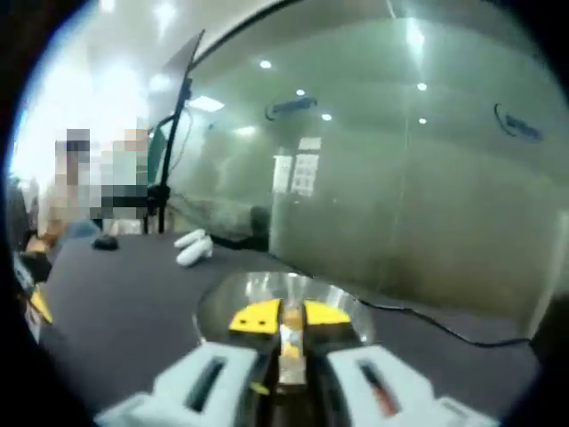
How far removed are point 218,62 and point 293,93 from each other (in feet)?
2.952

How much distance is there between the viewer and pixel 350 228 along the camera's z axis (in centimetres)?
48.6

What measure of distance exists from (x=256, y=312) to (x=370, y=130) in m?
0.500

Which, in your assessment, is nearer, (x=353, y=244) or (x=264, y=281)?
(x=264, y=281)

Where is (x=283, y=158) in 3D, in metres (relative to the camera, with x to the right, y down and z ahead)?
(-0.031, -0.193, 0.618)

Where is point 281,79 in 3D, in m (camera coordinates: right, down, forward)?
(-0.043, -0.542, 0.603)

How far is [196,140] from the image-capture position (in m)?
1.025

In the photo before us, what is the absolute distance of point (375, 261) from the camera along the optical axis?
1.451 feet

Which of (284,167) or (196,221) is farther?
(196,221)

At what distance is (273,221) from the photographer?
2.182 feet

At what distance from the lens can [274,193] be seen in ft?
2.138

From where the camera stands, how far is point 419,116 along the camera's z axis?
13.52 inches

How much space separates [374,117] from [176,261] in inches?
25.96

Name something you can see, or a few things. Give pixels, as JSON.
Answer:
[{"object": "QQ candy", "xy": [286, 349]}, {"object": "stainless steel bowl", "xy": [256, 289]}]

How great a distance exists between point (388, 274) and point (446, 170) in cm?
30.0

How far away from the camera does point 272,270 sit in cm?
49.3

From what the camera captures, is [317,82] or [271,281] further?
[317,82]

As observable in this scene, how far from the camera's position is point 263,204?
687 millimetres
